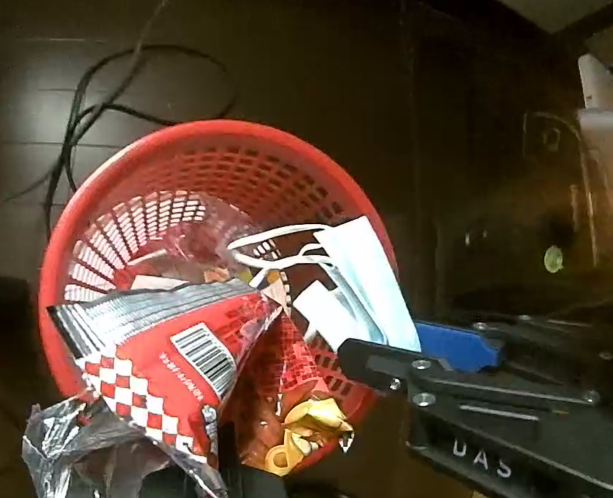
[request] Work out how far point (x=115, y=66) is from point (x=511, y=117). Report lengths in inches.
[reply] 33.5 inches
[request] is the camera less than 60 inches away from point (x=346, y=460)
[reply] Yes
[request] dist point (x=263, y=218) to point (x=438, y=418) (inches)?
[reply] 9.9 inches
